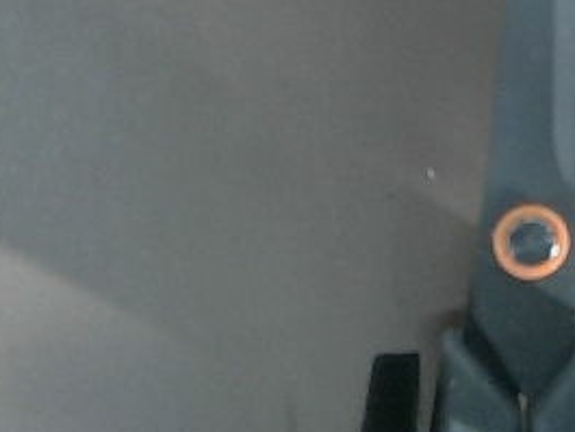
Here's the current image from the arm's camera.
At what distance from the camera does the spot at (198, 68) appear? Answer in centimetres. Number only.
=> 15.1
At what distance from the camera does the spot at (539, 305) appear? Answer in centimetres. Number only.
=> 13.9
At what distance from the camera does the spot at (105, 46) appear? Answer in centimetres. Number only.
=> 15.3
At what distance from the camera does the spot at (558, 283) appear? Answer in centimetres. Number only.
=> 13.8
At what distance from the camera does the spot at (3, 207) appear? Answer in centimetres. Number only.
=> 16.4
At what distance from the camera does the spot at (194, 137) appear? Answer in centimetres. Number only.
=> 15.5
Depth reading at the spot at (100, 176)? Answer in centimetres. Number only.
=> 15.9
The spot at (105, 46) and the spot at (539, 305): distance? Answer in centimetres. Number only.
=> 7.3
